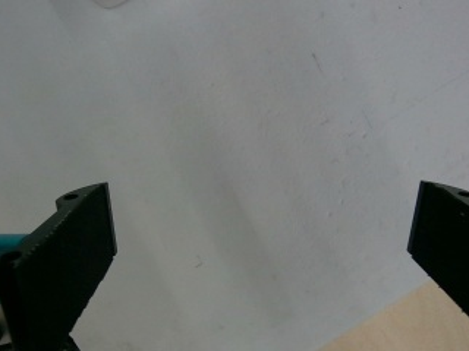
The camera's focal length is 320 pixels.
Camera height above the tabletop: 20.9 centimeters
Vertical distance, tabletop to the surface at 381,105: 0.0 centimeters
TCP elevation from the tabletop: 9.8 centimeters
